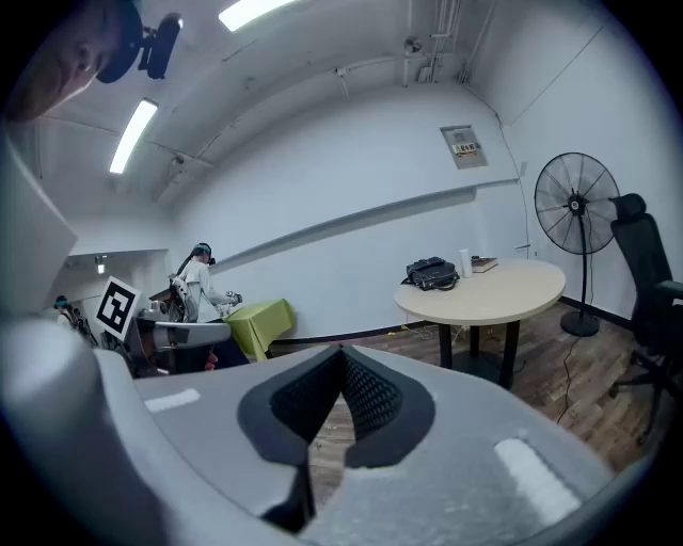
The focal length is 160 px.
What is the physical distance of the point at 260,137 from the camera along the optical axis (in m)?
1.716

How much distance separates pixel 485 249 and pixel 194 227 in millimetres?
4229

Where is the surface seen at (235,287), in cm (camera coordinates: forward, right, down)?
(218.0, -159.2, 27.2)

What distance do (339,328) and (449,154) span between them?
7.865 ft

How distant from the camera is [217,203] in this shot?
1.991 meters

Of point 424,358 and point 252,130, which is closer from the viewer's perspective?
point 424,358

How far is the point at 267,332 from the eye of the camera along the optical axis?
147.3cm

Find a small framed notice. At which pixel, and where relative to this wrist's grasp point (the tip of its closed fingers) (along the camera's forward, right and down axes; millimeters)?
[463,144], offset (1168, 1395, -1465)

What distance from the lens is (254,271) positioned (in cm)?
207.1

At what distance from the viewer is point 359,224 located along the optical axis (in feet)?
5.711

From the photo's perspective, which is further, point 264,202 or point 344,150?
point 264,202

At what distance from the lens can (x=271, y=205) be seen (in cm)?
179.4

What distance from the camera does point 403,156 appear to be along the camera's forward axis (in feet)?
4.670

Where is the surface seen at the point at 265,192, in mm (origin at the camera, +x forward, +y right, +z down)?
(1793, -940, -962)

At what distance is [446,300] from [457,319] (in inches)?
7.87

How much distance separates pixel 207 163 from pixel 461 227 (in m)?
3.630

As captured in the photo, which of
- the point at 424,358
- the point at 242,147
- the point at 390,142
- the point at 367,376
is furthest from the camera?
the point at 242,147

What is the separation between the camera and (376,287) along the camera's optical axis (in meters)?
1.787
